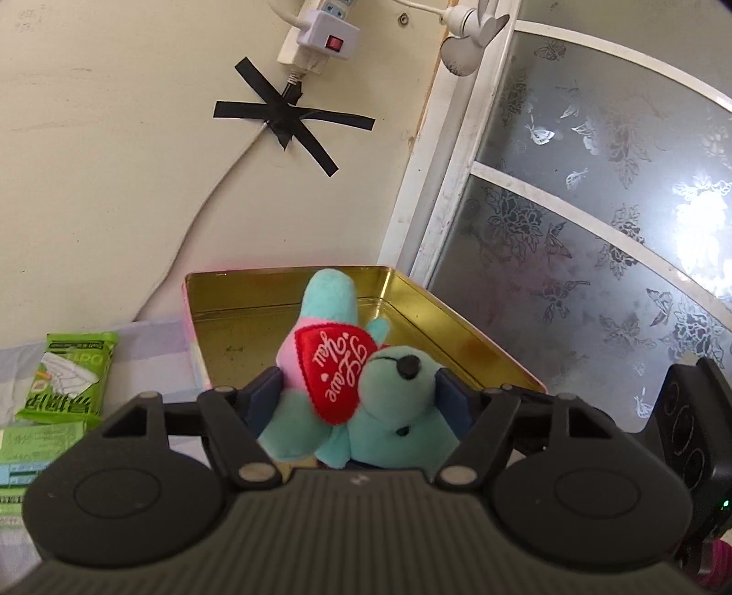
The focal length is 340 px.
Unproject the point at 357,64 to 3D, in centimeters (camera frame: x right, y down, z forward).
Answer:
(0.0, -30.3, 37.7)

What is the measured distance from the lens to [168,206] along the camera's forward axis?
1.054ft

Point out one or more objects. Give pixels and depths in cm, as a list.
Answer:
- wall (137,160): 27.2 cm
- green packet (69,375): 21.8 cm
- gold-lined tin (462,330): 41.0 cm

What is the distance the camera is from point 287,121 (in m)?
0.357

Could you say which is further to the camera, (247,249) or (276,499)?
(247,249)

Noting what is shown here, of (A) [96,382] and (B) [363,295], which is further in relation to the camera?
(B) [363,295]

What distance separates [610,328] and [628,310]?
3.9 cm

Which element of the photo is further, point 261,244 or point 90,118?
point 261,244

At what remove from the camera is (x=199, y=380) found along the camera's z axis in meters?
0.259

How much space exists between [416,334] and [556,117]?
1.289 feet

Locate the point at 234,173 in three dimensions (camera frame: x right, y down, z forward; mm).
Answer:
(-141, -138, 357)

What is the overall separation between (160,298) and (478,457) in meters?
0.402

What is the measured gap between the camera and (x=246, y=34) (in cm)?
26.8

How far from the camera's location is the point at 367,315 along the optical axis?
0.508 metres

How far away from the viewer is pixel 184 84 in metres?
0.261

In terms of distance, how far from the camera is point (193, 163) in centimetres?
31.7

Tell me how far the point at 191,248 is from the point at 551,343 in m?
0.521

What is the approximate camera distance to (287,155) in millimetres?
390
